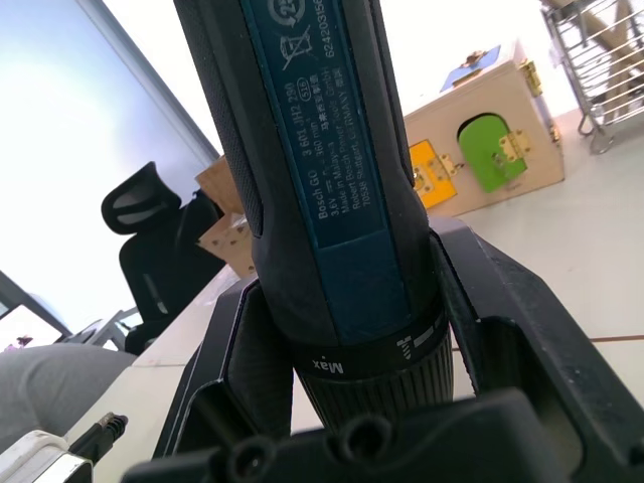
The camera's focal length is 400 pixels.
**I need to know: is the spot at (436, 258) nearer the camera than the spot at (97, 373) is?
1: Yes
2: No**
1

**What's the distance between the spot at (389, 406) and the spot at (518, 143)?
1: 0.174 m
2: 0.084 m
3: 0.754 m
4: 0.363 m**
4

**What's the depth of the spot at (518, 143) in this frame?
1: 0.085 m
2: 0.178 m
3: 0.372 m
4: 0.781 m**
3

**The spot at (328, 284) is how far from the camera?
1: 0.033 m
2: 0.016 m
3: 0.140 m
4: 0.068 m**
4

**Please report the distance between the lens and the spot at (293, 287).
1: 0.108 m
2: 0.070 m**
2

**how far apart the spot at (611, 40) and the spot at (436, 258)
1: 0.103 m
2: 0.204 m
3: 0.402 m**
3

